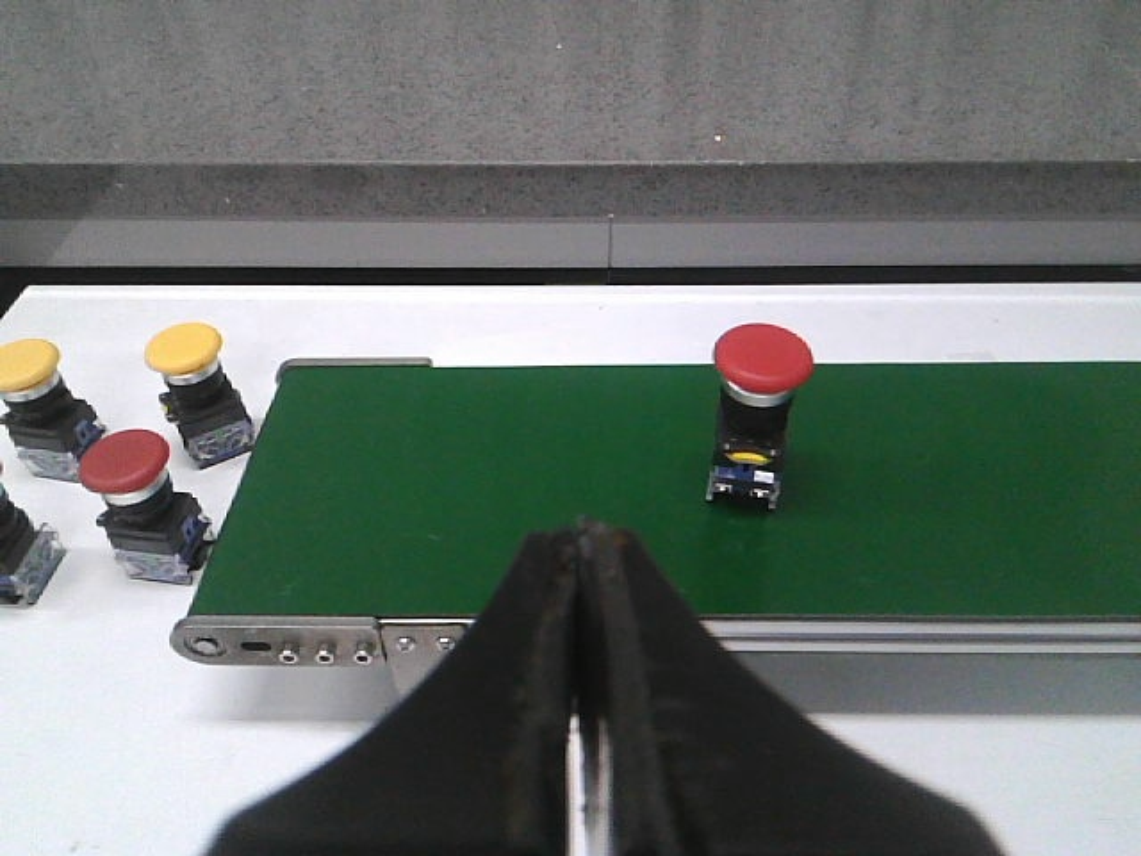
What's the minimum gripper opening that fits around the red button located at 762,357? Answer in centimetres. Answer: about 4 centimetres
From where this photo was taken, how far away is the red button located at 762,357? Answer in centimetres. Answer: about 34 centimetres
